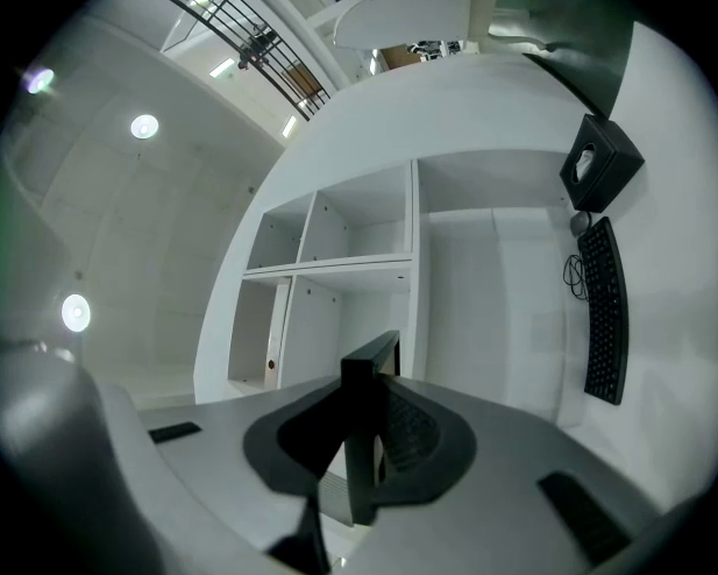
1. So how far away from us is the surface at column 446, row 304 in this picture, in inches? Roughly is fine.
21in
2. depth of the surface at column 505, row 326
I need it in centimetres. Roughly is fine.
43cm
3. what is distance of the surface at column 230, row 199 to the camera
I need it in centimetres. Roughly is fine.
344cm
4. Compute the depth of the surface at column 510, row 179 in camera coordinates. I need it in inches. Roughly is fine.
14in
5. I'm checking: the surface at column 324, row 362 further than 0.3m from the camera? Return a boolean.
true
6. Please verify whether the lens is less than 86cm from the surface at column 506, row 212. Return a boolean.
true
